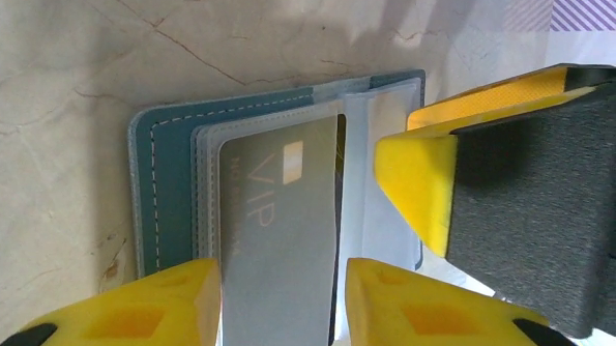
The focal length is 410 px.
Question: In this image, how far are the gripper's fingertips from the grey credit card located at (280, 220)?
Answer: Approximately 2.1 centimetres.

